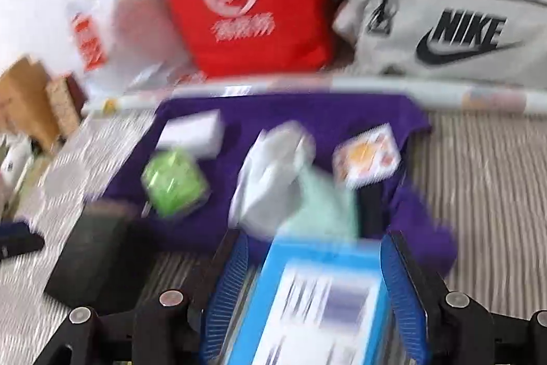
Input: How wide must the gripper open to fit around the fruit-print sachet?
Output: around 7.0cm
Input: Work out which of the rolled mat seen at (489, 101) and the blue box is closer to the camera.
Output: the blue box
Input: Please tell me whether the fruit-print sachet or the mint cloth is farther from the camera.
Output: the fruit-print sachet
